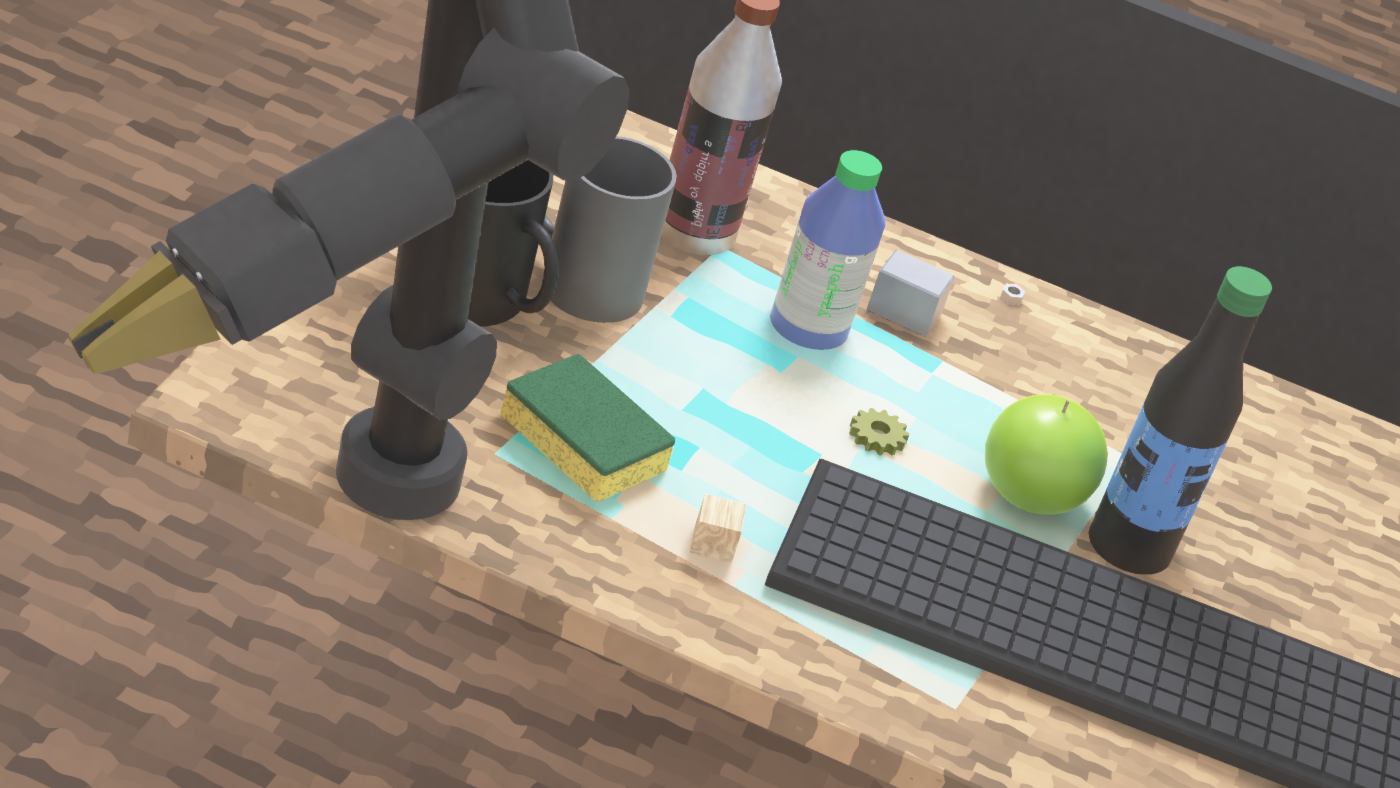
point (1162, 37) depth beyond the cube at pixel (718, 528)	0.42 m
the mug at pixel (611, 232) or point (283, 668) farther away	point (283, 668)
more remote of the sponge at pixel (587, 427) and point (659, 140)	point (659, 140)
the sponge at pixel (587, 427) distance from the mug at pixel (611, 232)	0.16 m
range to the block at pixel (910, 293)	1.88 m
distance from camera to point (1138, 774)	1.59 m
